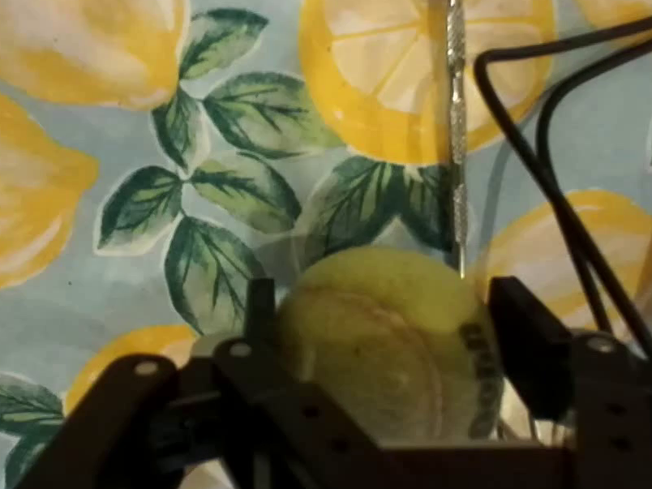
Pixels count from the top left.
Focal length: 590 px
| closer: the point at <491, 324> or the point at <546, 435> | point at <491, 324> |
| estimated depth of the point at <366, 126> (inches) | 7.2 |
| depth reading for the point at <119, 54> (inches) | 6.5 |
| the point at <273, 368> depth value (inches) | 4.5 |
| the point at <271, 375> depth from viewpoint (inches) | 4.4 |
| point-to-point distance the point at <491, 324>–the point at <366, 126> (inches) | 2.8 |
